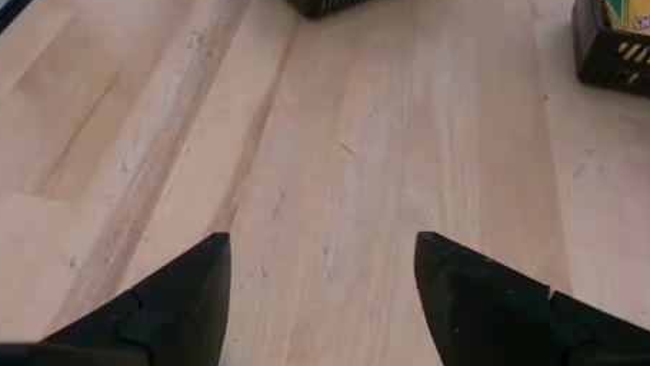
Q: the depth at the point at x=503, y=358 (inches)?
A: Roughly 3.0 inches.
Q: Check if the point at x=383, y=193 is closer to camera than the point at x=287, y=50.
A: Yes.
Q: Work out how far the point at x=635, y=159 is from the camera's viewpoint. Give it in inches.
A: Roughly 12.5 inches.
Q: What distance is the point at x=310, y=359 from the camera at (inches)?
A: Roughly 8.9 inches.
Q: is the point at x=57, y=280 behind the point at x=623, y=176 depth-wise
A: No.
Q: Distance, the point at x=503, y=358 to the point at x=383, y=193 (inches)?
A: Roughly 8.3 inches.
